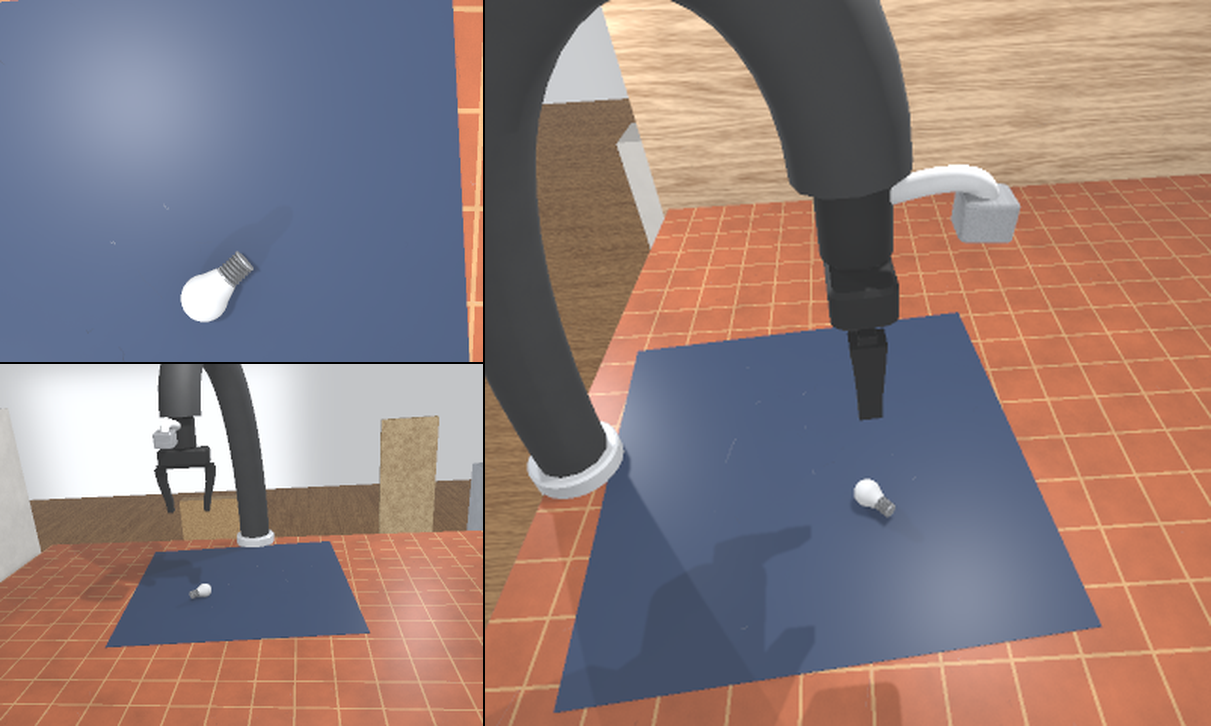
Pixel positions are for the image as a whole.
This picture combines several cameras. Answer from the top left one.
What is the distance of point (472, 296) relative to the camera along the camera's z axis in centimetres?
29.3

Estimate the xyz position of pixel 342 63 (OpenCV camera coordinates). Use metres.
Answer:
(0.054, -0.062, 0.287)

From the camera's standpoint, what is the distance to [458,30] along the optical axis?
0.29m

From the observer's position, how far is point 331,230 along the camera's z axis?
291 millimetres

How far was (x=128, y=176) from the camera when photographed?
28.9 cm

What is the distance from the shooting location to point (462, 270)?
0.958 ft

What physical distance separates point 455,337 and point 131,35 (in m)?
0.24

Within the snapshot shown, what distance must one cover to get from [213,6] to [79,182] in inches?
4.65

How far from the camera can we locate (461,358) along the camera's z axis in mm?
294

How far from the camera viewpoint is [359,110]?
0.29 meters

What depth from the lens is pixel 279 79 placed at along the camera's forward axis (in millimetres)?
288

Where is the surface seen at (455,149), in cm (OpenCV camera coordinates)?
(11.7, -1.7, 28.9)
